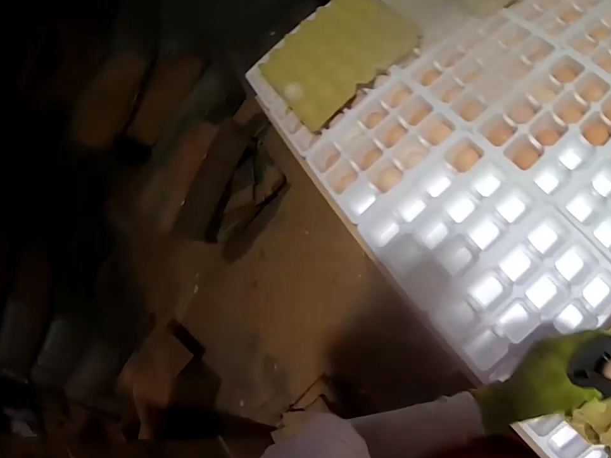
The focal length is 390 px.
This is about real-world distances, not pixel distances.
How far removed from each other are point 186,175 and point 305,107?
772 mm

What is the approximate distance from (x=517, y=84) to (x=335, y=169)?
1.163ft

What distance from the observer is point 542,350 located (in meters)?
0.318

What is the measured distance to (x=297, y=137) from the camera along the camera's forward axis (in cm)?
76.5

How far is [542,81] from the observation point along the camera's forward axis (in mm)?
527

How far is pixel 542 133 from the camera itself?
518 millimetres

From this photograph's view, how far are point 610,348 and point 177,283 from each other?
214.0 cm

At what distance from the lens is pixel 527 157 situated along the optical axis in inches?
20.13

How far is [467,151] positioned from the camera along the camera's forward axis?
22.23 inches

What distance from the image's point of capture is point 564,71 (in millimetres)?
528

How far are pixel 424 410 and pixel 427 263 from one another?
257mm

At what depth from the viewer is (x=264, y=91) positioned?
34.28 inches

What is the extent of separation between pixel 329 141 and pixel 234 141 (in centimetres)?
82.7

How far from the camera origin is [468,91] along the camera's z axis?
595mm

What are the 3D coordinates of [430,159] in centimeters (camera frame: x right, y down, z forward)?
(20.0, -11.4, 59.8)

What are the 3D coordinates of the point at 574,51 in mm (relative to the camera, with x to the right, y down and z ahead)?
(441, -310, 495)

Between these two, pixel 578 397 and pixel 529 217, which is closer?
pixel 578 397

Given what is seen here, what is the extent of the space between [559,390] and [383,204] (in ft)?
1.339

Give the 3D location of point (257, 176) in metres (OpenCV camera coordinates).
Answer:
(-0.216, -0.224, 1.690)
